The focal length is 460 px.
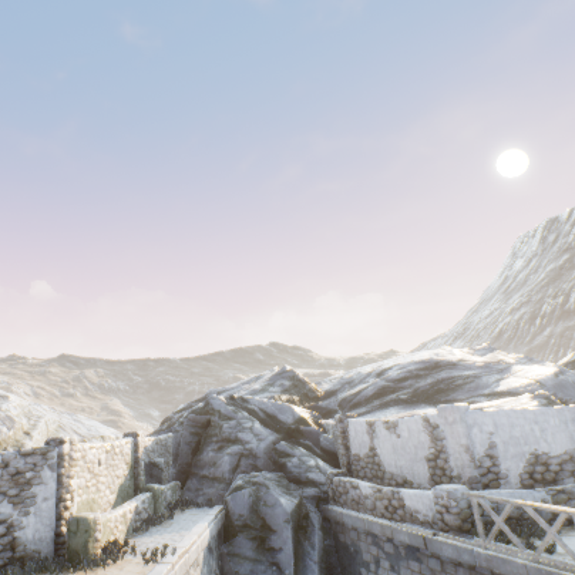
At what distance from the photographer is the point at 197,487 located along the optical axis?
20477mm

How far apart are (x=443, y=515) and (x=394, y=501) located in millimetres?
2229

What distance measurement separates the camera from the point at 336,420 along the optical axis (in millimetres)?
19519

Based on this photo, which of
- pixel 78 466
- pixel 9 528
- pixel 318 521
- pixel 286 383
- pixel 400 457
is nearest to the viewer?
pixel 9 528

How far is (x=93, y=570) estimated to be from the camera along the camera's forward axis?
11079mm

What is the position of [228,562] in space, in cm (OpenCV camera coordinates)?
(-227, 993, 1661)

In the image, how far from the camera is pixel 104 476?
15.0 meters

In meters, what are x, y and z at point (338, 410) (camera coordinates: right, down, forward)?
(2.72, 7.37, 28.22)

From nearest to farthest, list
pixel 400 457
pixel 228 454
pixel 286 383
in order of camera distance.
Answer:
pixel 400 457
pixel 228 454
pixel 286 383

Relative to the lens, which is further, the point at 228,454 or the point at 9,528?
the point at 228,454

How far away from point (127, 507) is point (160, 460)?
207 inches

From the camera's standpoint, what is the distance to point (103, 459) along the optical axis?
593 inches

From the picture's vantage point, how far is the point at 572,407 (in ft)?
49.4

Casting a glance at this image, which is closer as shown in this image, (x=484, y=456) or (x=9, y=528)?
(x=9, y=528)

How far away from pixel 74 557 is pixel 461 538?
9783 mm

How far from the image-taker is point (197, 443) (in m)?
21.9

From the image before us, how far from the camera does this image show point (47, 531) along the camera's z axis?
11.6 m

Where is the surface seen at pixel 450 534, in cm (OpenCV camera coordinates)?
(400, 631, 1265)

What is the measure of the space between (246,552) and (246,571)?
0.58 meters

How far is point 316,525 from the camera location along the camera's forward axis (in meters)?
17.4

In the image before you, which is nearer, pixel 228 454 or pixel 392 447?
pixel 392 447

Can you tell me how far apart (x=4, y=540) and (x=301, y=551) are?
10.1 meters

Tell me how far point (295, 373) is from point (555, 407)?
1752 centimetres
